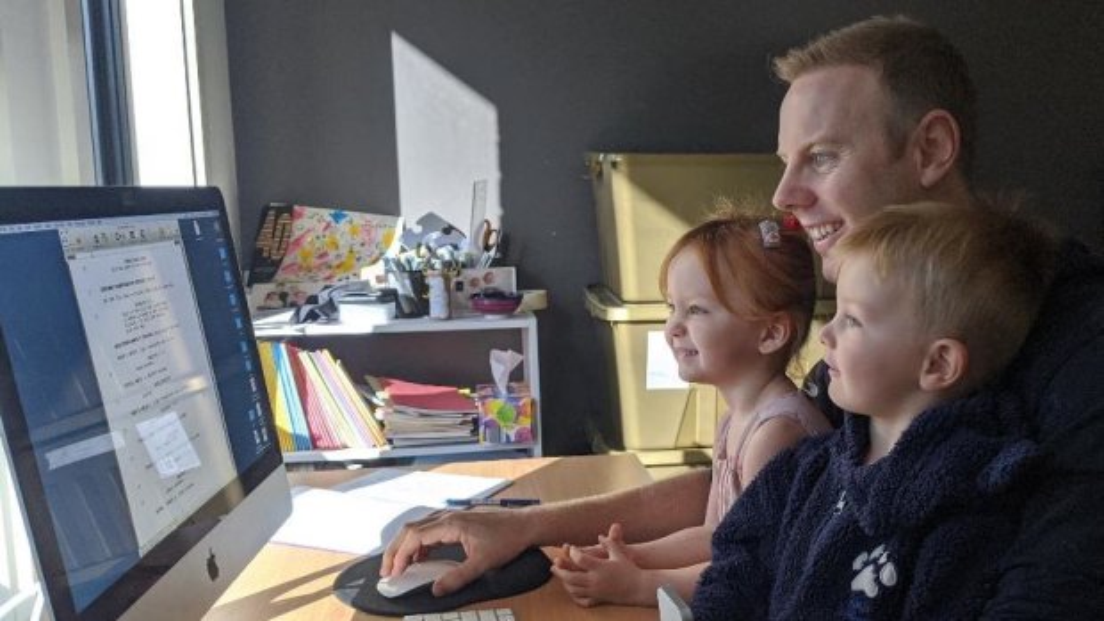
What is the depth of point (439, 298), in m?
2.545
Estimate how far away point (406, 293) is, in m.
2.584
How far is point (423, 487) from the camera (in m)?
1.489
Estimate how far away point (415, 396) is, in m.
2.578
